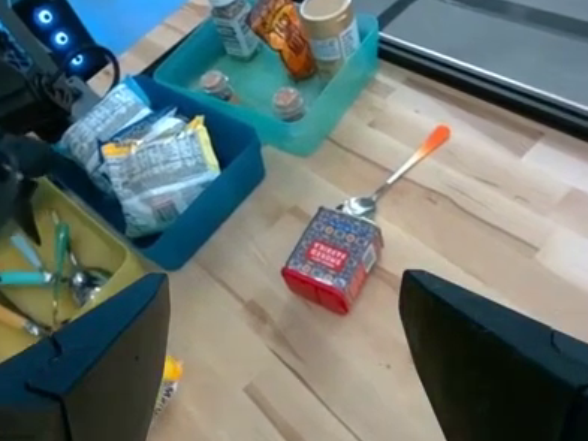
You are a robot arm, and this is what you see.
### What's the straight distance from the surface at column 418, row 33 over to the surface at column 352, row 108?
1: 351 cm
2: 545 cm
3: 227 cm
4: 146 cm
4: 146 cm

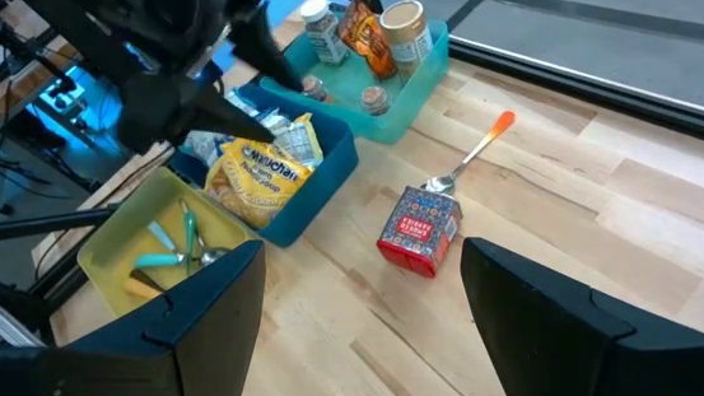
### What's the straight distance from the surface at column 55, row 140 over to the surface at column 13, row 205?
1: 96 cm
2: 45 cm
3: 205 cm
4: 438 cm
2: 45 cm

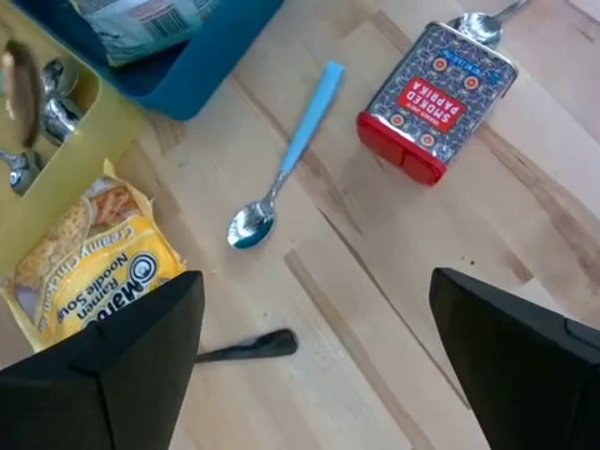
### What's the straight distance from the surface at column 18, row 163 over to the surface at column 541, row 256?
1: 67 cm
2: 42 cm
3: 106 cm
2: 42 cm

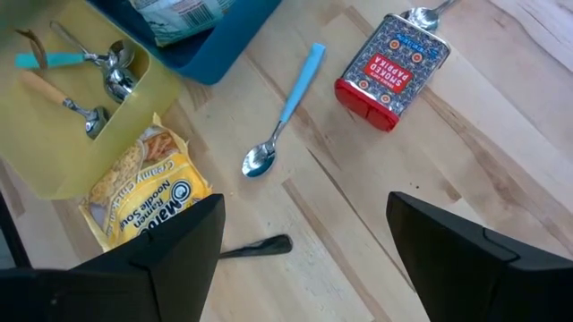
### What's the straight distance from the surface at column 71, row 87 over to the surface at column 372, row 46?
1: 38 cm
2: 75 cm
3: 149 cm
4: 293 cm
1: 38 cm

